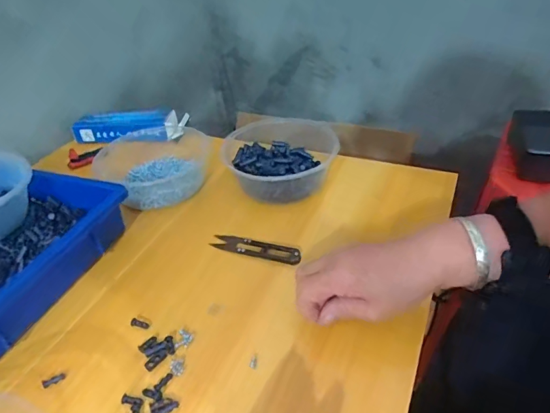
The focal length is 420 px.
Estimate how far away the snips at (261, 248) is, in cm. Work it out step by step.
Opposite edges: (211, 243), (300, 261)
Real size ≈ 9.7 cm
Apparent size = √((300 − 211)² + (261 − 243)²) = 91 px
Depth = focal length × real size / apparent size = 420 × 9.7 / 91 = 44.8 cm
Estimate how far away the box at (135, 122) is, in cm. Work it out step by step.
Opposite edges: (71, 129), (188, 120)
Real size ≈ 18.8 cm
Apparent size = √((188 − 71)² + (129 − 120)²) = 117 px
Depth = focal length × real size / apparent size = 420 × 18.8 / 117 = 67.5 cm
